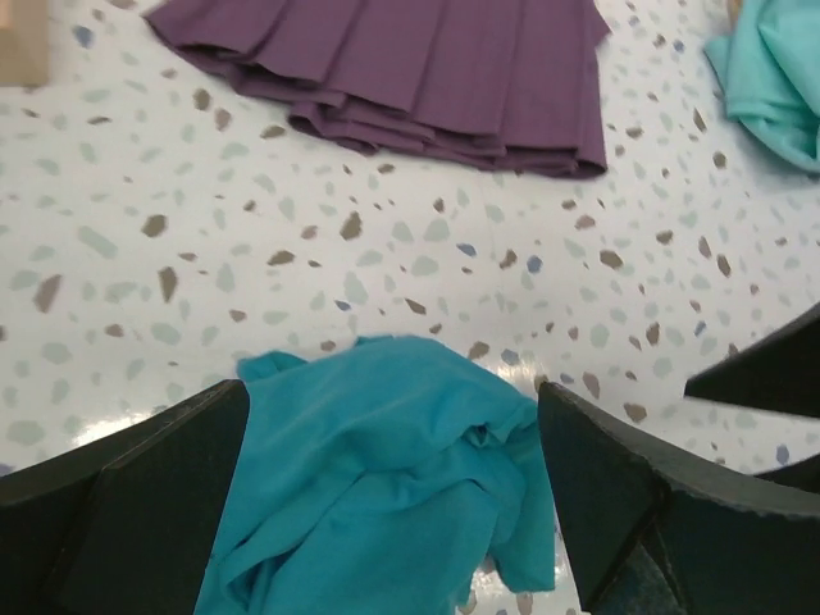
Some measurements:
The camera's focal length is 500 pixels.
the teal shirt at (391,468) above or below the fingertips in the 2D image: below
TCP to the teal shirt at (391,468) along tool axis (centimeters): 2.7
